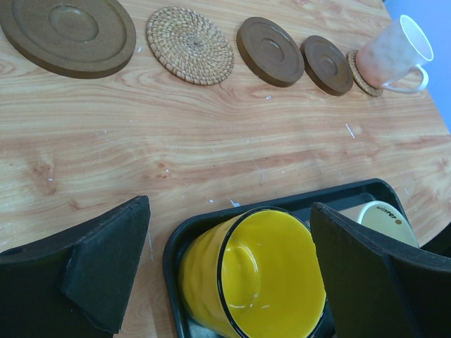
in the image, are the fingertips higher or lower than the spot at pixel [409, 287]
higher
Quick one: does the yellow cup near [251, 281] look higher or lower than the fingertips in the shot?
lower
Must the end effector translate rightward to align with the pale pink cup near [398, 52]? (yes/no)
yes
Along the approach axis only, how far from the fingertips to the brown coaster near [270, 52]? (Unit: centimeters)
29.1
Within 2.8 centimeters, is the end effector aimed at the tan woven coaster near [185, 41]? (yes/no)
no
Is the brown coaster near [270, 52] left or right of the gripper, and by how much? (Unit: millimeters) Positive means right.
50
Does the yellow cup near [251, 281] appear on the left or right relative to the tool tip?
right
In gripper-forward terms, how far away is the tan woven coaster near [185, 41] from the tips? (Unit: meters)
0.232
